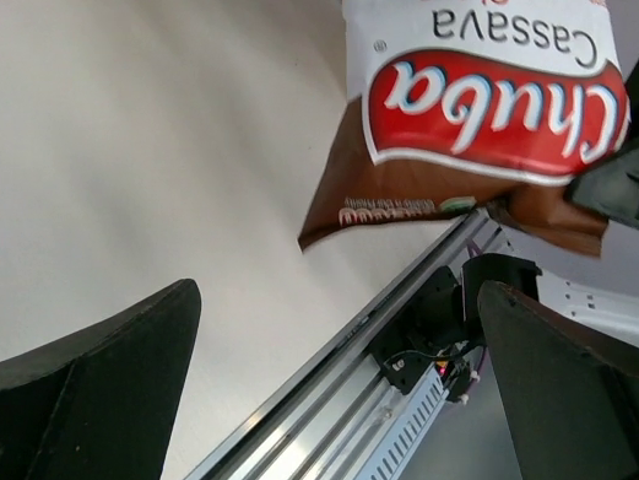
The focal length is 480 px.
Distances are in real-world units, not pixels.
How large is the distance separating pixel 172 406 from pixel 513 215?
0.169 meters

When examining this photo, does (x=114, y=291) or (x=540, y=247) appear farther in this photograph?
(x=540, y=247)

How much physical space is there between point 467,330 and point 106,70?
42.3cm

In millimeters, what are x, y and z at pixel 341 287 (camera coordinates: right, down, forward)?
(24, 51, 515)

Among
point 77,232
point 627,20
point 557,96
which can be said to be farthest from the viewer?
point 627,20

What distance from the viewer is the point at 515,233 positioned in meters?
0.789

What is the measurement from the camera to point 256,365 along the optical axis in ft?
1.374

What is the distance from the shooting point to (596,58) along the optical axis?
0.216 metres

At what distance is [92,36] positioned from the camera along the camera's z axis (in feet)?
1.410

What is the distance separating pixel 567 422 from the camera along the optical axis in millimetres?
92

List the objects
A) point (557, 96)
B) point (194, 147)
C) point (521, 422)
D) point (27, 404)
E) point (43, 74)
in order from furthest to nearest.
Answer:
1. point (194, 147)
2. point (43, 74)
3. point (557, 96)
4. point (521, 422)
5. point (27, 404)

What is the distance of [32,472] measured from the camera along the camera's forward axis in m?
0.073

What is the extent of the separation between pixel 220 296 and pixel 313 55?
36.8 cm

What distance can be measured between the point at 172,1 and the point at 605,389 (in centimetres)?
54.7

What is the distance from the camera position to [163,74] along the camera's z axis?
46.5cm

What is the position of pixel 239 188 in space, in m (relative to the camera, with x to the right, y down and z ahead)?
(-0.078, -0.051, 0.475)

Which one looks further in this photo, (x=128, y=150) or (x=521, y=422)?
(x=128, y=150)

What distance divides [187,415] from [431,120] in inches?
11.28

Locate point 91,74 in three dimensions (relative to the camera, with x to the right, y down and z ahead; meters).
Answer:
(-0.195, -0.142, 0.417)

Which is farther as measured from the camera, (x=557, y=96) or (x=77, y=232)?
(x=77, y=232)

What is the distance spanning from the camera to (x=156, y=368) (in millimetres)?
118

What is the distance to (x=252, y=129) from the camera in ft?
1.682

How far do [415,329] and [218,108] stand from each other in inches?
12.69
